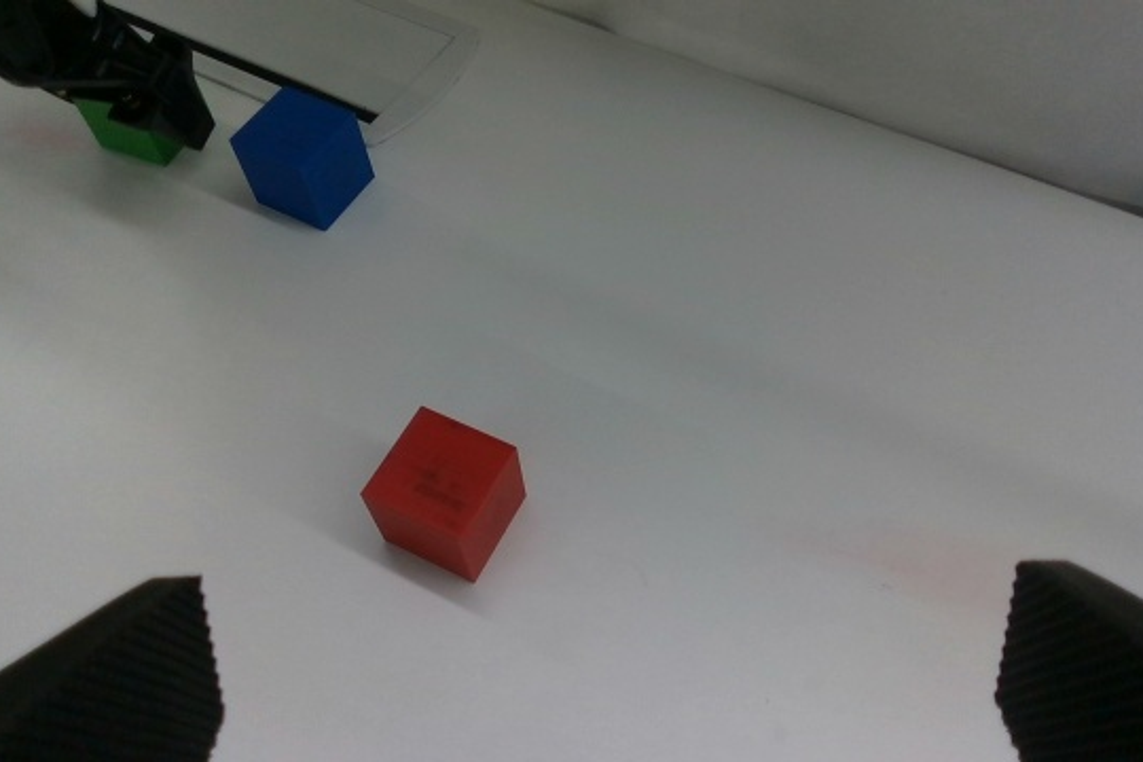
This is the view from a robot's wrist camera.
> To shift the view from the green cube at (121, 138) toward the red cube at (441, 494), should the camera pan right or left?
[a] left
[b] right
[b] right
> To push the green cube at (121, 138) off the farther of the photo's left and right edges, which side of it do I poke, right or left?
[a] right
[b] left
[b] left
